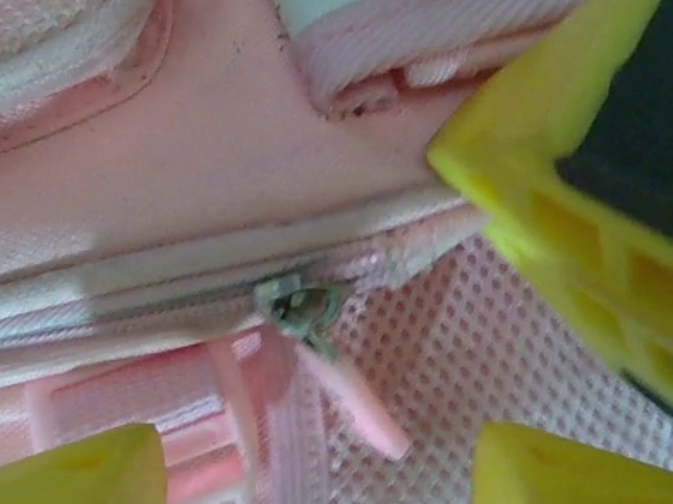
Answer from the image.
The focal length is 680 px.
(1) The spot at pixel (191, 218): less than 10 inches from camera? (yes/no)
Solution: yes
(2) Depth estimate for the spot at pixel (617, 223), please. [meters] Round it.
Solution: 0.07 meters
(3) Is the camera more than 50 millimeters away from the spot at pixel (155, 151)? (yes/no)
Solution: yes
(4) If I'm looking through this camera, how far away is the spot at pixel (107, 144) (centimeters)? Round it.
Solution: 11 centimeters
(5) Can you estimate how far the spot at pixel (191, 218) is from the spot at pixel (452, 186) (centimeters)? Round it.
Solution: 4 centimeters
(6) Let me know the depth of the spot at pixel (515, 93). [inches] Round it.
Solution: 3 inches
